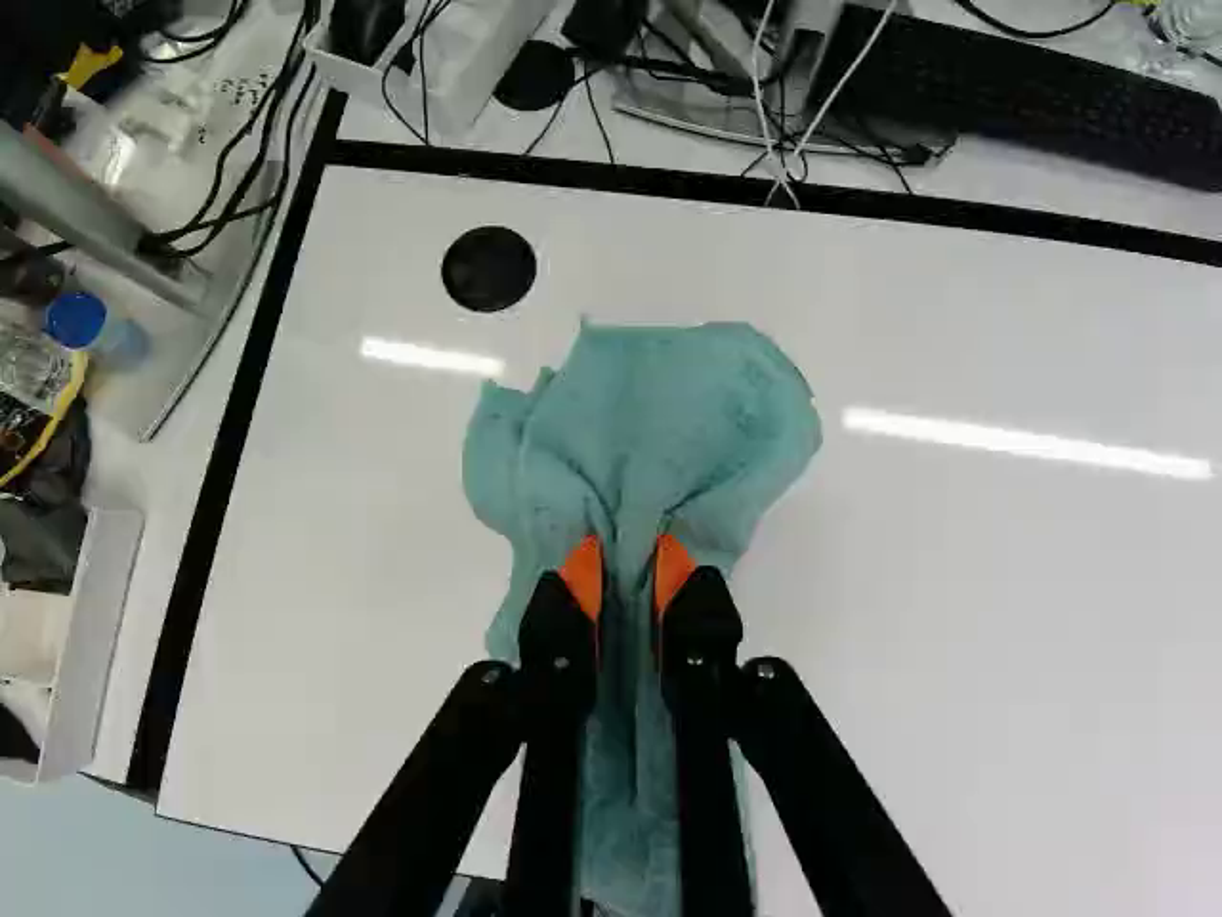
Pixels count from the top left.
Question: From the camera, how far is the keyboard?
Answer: 426mm

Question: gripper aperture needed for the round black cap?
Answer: 89mm

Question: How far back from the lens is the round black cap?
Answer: 424mm

